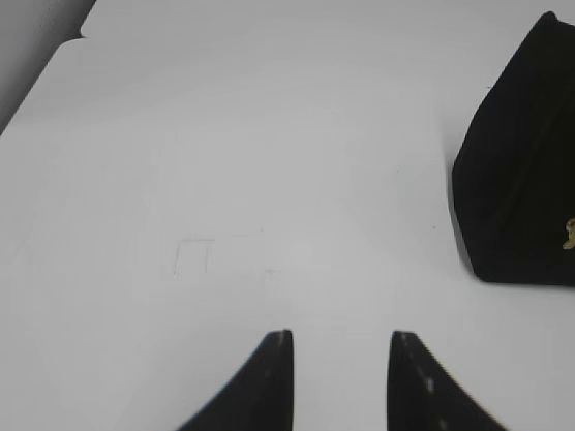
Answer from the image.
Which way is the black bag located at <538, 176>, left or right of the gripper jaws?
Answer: right
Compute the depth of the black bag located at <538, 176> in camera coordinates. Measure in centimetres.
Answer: 35.8
